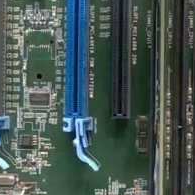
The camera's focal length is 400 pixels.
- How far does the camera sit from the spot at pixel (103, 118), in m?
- Roughly 0.195 m.
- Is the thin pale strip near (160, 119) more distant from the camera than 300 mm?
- No
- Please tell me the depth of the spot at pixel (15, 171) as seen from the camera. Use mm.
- 201 mm or so.
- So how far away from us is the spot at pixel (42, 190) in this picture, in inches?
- 7.8 in or so.
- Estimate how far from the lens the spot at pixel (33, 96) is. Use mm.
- Approximately 200 mm.
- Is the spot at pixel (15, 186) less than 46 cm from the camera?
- Yes
